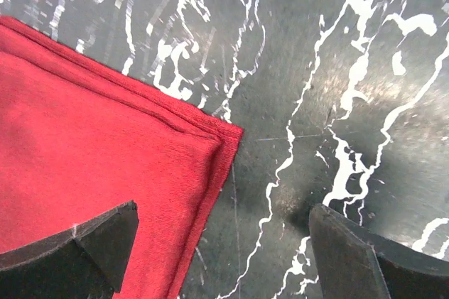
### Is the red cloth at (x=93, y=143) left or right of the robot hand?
Left, no doubt.

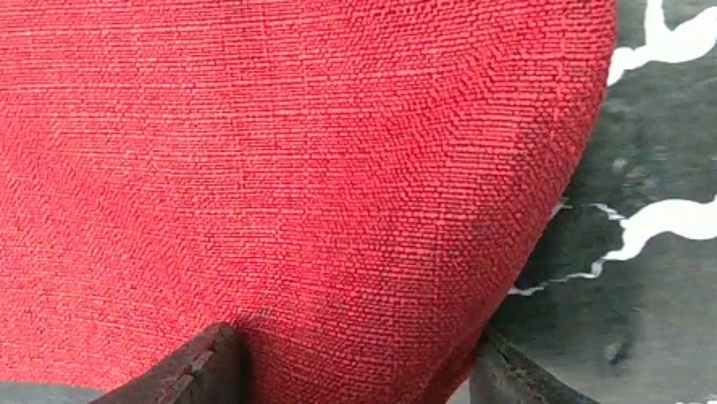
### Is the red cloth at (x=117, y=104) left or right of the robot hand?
Left, no doubt.

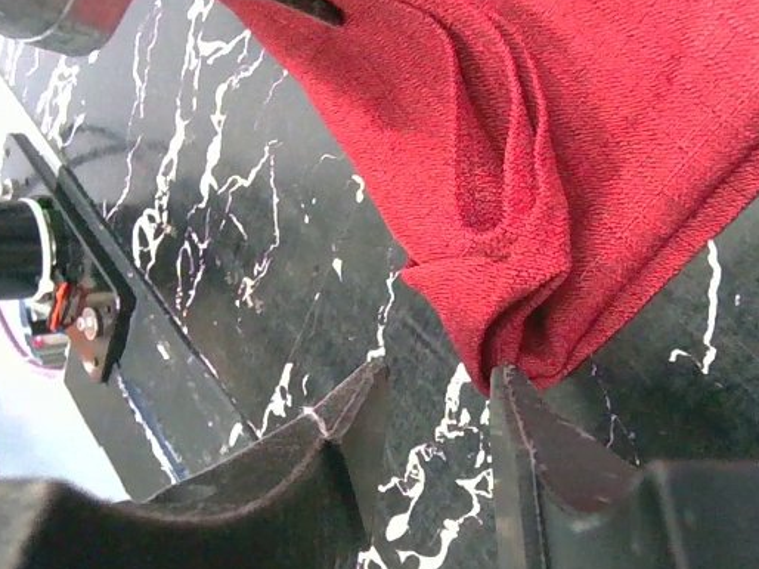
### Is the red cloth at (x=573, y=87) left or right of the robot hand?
Right, no doubt.

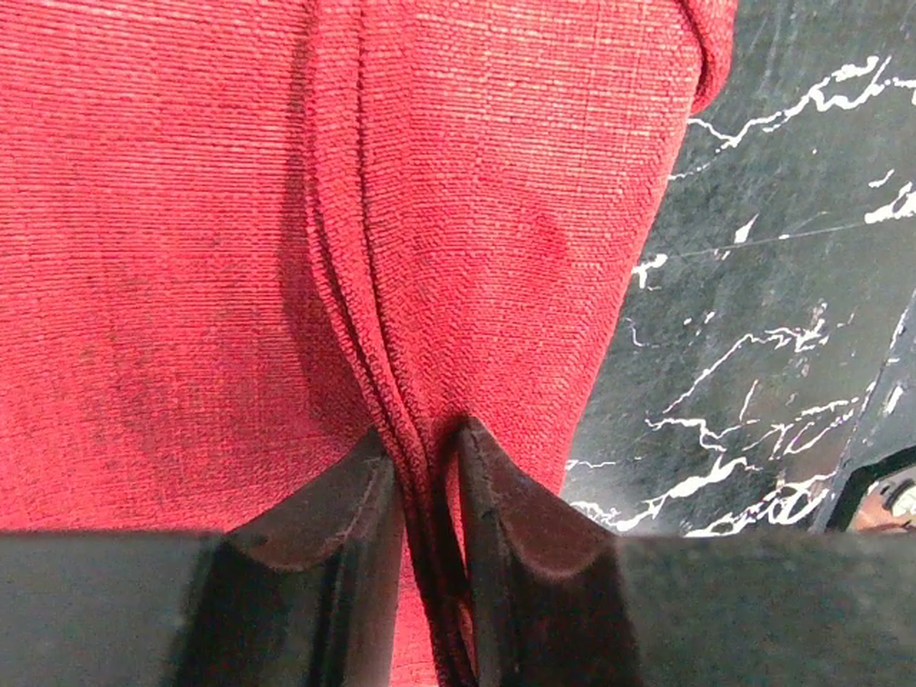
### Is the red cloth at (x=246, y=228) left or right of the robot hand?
Left, no doubt.

